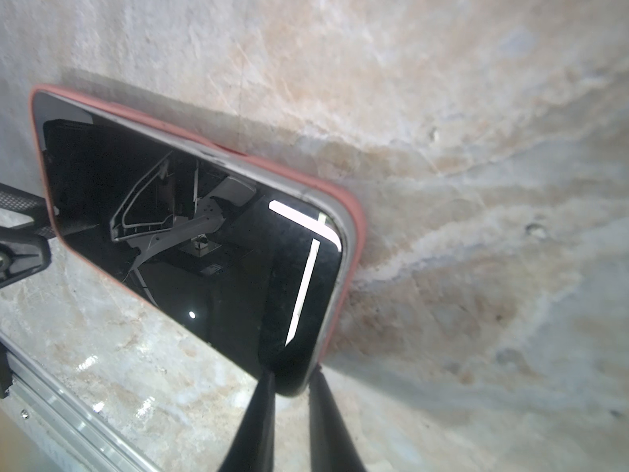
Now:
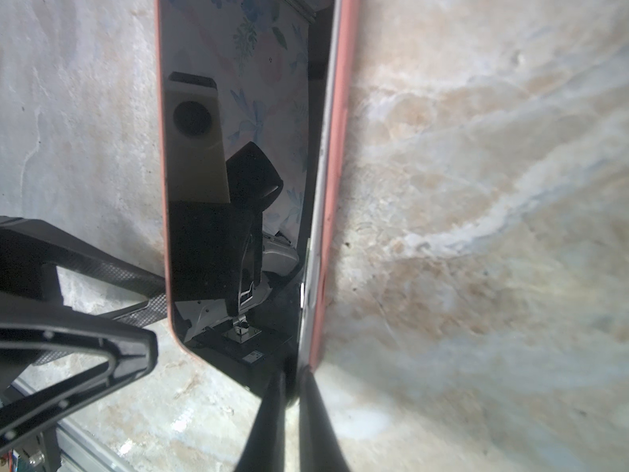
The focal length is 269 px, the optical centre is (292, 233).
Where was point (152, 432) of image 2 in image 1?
[96, 373]
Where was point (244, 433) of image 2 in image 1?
[174, 390]
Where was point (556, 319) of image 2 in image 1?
[422, 357]
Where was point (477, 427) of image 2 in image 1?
[353, 420]
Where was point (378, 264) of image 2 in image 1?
hidden
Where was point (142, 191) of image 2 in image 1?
hidden
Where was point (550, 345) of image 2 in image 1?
[414, 375]
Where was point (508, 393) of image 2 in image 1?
[378, 402]
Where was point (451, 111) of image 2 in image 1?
[372, 165]
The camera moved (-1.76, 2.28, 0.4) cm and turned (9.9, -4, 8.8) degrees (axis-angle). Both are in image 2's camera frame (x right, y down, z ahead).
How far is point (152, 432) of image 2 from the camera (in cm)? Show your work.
Same point in image 1: (96, 373)
Lens distortion: small, but non-square pixels can throw off triangulation
Depth ≈ 17.6 cm
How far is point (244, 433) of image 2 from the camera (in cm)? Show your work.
Same point in image 1: (174, 390)
Lens distortion: small, but non-square pixels can throw off triangulation
Depth ≈ 13.7 cm
